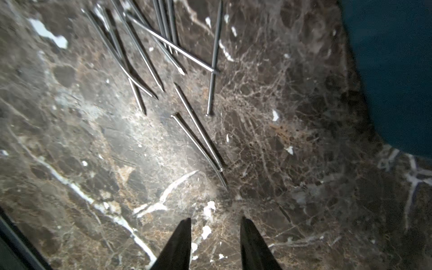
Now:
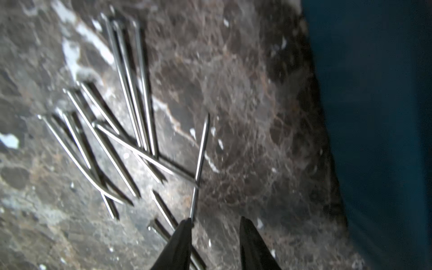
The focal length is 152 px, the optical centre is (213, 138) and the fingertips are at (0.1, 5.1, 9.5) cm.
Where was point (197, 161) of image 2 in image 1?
[212, 51]
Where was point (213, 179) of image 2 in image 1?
[228, 69]
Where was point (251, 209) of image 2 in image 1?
[266, 100]
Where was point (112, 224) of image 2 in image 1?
[140, 119]
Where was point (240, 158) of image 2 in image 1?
[253, 45]
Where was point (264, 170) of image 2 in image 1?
[277, 57]
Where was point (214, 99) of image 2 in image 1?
out of view
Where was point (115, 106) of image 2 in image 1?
[141, 1]
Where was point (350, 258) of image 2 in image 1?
[375, 157]
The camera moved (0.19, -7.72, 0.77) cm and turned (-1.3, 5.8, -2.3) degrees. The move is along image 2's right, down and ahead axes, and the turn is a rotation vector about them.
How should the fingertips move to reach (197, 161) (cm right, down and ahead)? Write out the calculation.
Same point in image 1: (212, 51)
Lens distortion: small
With the camera's turn undone = (212, 51) rotated by (1.3, -5.8, 2.3) degrees = (200, 46)
Shift in y = 46 − 161 = -115 px
Pixels from centre = 46 − 138 = -92 px
Depth = (focal length × move down − pixels from centre × move ahead) ÷ shift = (152 × (-7.72) − (-92) × 0.77) ÷ (-115) = (-1173.44 − (-70.84)) ÷ (-115) = -1102.6 ÷ (-115) = 9.6 cm
Right of the camera = (x − centre x) × depth ÷ focal length = (197 − 213) × 9.6 ÷ 152 = -1.0 cm
Down from the camera = (y − centre y) × depth ÷ focal length = (161 − 138) × 9.6 ÷ 152 = 1.5 cm
Offset = (right, down, depth) − fingertips = (-1.0, 1.5, 9.6) − (0.1, 5.1, 9.5) = (-1.1, -3.6, 0.1) cm
Between the fingers? no
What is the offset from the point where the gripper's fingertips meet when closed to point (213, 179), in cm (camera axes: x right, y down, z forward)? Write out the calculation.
Same point in image 1: (228, 69)
Lens distortion: small
With the camera's turn undone = (228, 69) rotated by (1.3, -5.8, 2.3) degrees = (215, 66)
Shift in y = 66 − 179 = -113 px
Pixels from centre = 66 − 138 = -72 px
Depth = (focal length × move down − pixels from centre × move ahead) ÷ shift = (152 × (-7.72) − (-72) × 0.77) ÷ (-113) = (-1173.44 − (-55.44)) ÷ (-113) = -1118 ÷ (-113) = 9.9 cm
Right of the camera ≈ 0.0 cm
Down from the camera ≈ 2.5 cm
Offset = (right, down, depth) − fingertips = (0.0, 2.5, 9.9) − (0.1, 5.1, 9.5) = (-0.1, -2.6, 0.4) cm
Between the fingers? no
